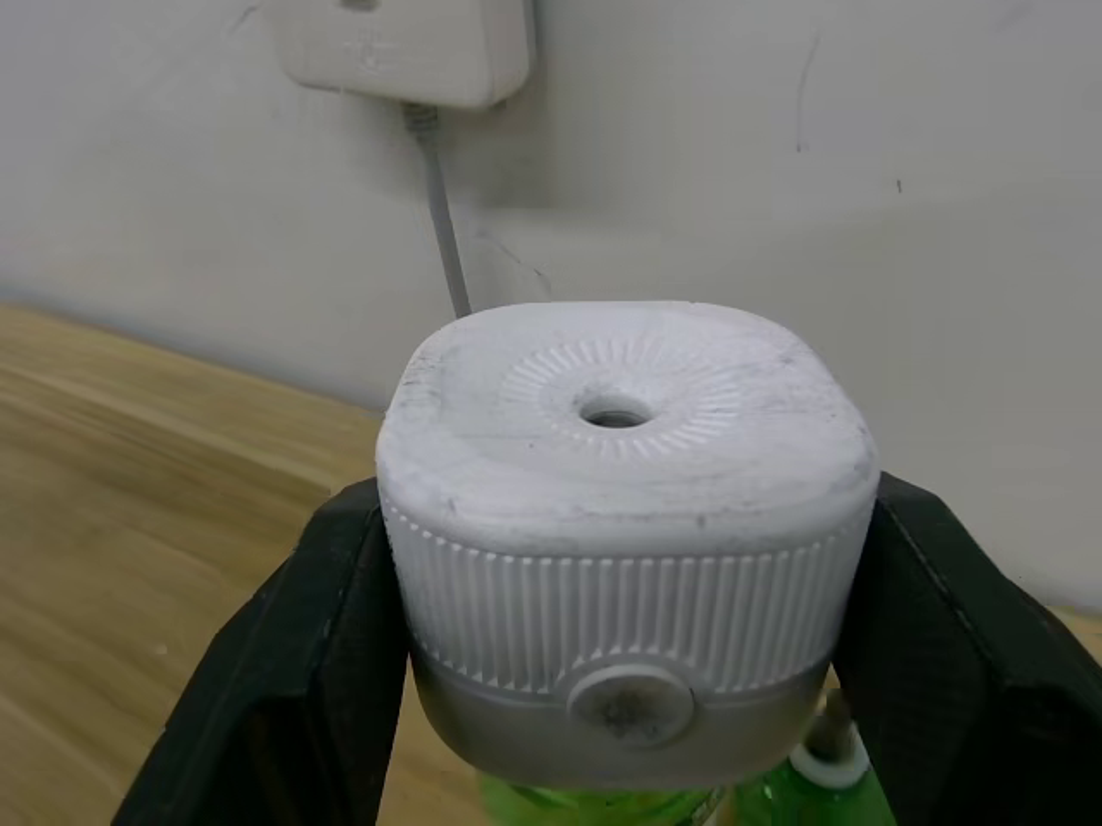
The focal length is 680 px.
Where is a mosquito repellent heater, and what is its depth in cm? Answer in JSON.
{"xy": [622, 515], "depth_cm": 6.2}
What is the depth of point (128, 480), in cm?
35.0
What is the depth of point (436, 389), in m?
0.083
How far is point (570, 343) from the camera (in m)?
0.097
